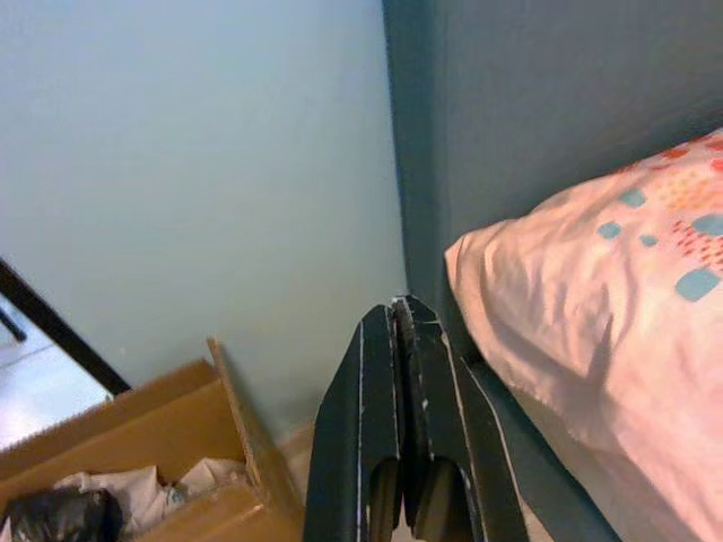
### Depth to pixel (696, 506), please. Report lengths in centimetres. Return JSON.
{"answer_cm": 33.1}

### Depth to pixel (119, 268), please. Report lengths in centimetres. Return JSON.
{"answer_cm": 49.3}

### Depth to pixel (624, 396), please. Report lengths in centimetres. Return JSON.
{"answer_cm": 37.9}

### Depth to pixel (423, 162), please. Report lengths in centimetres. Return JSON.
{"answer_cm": 49.5}

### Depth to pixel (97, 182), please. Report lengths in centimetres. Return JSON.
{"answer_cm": 42.9}

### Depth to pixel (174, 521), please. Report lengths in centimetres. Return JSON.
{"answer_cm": 42.5}

